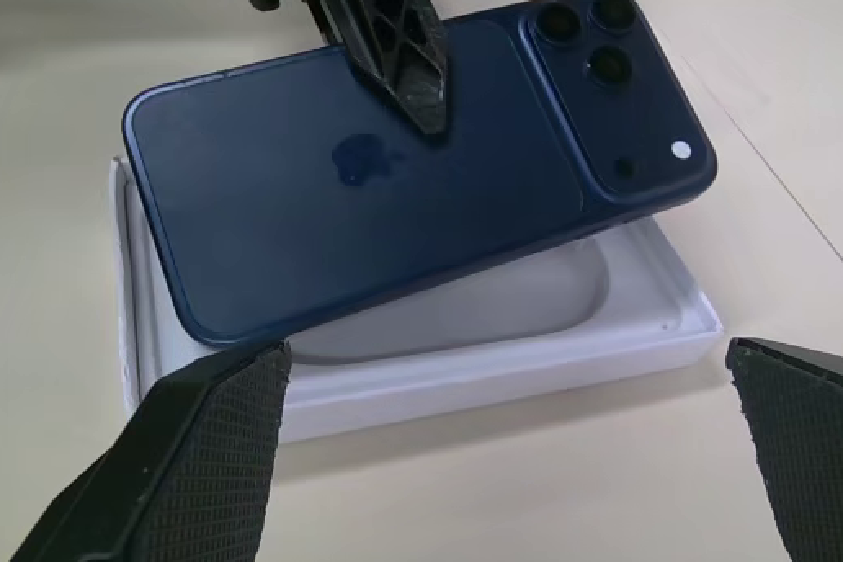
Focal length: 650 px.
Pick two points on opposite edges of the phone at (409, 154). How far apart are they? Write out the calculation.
Physical size ~ 14.7 cm
Endpoints: (153, 232), (672, 75)
Size in pixels = sqrt((672 - 153)**2 + (232 - 75)**2) = 542 px
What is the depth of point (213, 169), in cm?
16.0
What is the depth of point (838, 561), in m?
0.072
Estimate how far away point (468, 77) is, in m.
0.174
